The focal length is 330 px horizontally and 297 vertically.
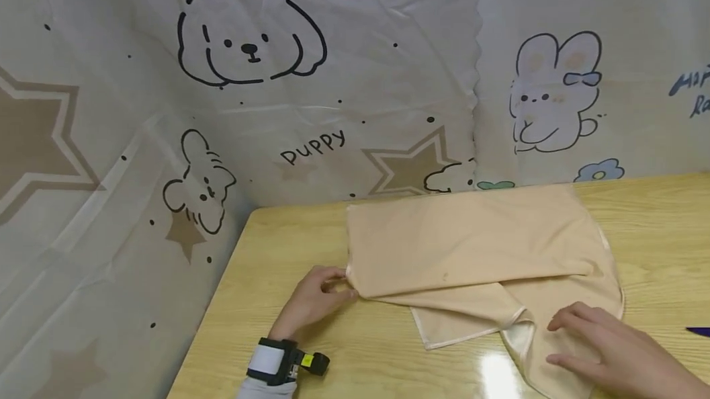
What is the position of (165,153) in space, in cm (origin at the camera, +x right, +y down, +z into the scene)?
(-34.4, -9.4, 62.4)

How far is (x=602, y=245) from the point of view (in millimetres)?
557

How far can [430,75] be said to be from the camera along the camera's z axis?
51.5cm

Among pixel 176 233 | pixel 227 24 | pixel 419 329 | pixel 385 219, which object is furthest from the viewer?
pixel 385 219

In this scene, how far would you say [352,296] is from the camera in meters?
0.58

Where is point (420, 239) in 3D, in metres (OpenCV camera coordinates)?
(0.125, 0.085, 0.641)

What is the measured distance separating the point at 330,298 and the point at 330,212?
267mm

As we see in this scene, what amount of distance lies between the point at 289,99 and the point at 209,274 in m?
0.41

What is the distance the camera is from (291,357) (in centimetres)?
46.8

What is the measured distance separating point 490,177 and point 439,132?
0.18m

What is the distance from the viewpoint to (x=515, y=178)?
0.69 m

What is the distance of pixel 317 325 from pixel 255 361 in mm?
140

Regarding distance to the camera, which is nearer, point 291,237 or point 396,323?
point 396,323

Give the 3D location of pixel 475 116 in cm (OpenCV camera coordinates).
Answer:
(20.8, -15.9, 56.0)

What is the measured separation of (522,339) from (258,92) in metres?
0.59

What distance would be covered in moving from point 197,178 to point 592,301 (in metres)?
0.75

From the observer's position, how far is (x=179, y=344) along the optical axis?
582 millimetres

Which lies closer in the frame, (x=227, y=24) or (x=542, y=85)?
(x=227, y=24)

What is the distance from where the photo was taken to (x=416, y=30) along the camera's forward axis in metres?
0.46

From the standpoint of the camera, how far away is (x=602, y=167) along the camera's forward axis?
0.64 meters

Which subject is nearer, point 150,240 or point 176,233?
point 150,240

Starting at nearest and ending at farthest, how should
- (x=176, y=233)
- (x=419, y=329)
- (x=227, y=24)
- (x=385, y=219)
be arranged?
(x=227, y=24), (x=419, y=329), (x=176, y=233), (x=385, y=219)

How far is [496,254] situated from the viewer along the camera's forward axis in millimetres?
577
